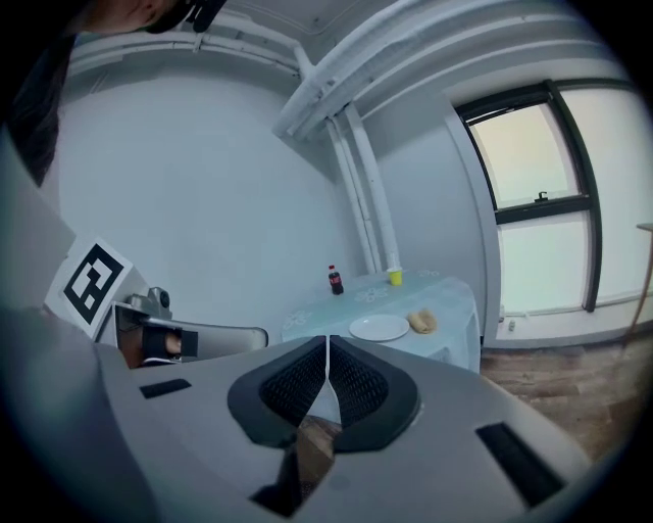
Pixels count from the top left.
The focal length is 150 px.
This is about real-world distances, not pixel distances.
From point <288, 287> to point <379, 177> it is 928 mm.
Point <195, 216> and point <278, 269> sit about 576 mm from each other.
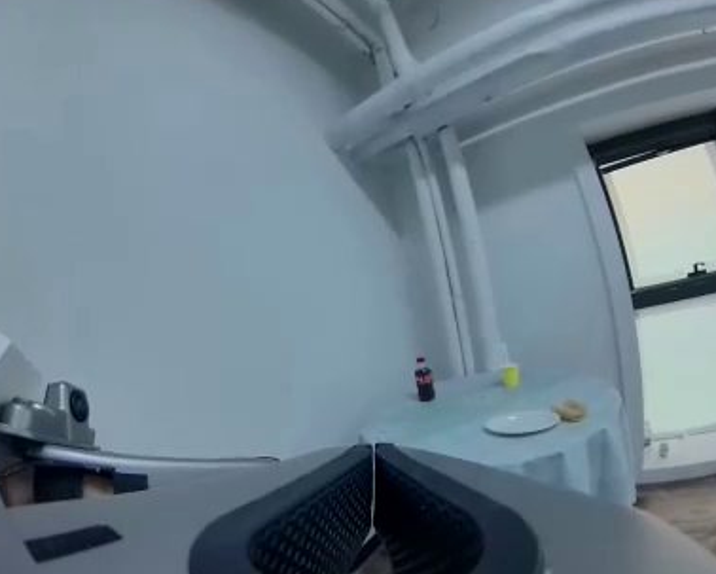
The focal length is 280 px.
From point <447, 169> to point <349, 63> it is 1232 mm.
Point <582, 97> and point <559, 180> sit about 465 mm from each other.
